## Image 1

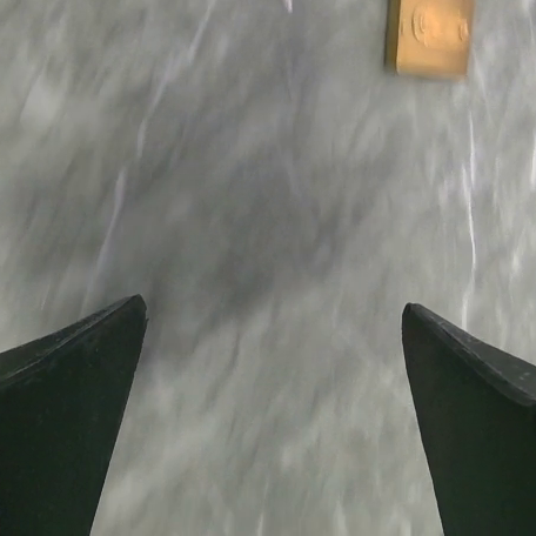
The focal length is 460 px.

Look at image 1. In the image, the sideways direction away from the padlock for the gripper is left.
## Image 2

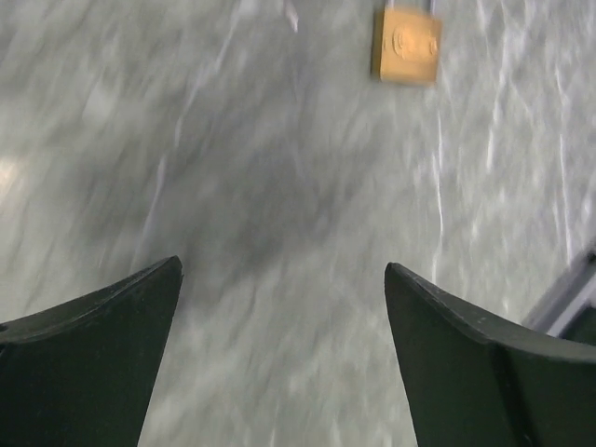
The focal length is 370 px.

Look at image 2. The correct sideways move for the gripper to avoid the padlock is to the left.
